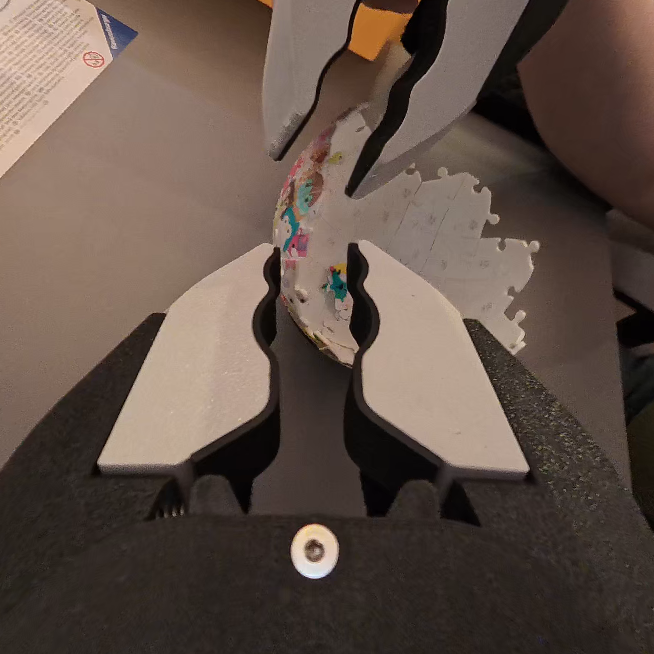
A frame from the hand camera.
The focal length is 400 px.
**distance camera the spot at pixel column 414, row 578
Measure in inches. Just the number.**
2.1

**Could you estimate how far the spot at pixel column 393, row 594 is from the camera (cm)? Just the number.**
5.1

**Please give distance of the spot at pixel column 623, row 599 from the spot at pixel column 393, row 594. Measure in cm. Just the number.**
2.9

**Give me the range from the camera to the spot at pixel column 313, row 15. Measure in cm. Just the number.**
10.7

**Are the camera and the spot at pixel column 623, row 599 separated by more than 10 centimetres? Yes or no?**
no

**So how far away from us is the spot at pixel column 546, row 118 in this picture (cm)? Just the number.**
27.4

